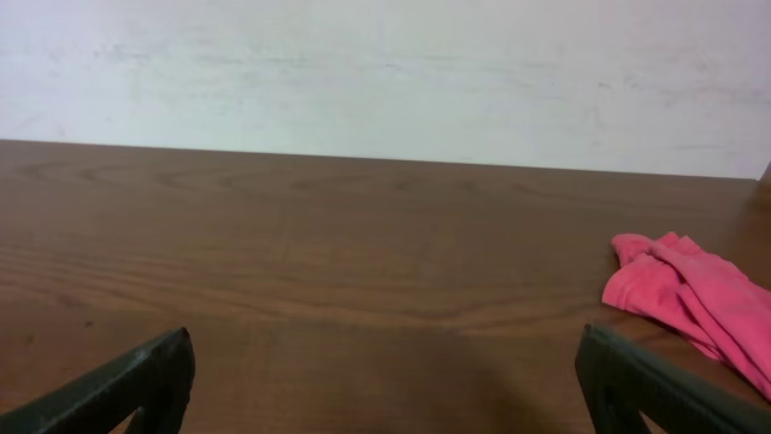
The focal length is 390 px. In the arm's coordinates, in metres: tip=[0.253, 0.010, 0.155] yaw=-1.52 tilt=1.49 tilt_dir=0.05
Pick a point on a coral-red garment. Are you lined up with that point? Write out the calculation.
Coral-red garment: pixel (676, 285)
Going straight down, the gripper lands: below the picture
Gap right in the picture ≈ 0.256 m
Gap up in the picture ≈ 0.200 m
Picture right, in the arm's axes = (cos(yaw), sin(yaw)) = (cos(-1.52), sin(-1.52)) = (0.051, -0.999)
Picture up, in the arm's axes = (-sin(yaw), cos(yaw)) = (0.999, 0.051)
Move = gap right × picture right + gap up × picture up = 0.256 × (0.051, -0.999) + 0.200 × (0.999, 0.051) = (0.213, -0.246) m
Goal = tip + move = (0.253, 0.010) + (0.213, -0.246) = (0.466, -0.236) m
Length of the move = √(0.213² + (-0.246)²) = 0.325 m
Lined up (within 0.02 m)? 0.325 ≥ 0.02, so no
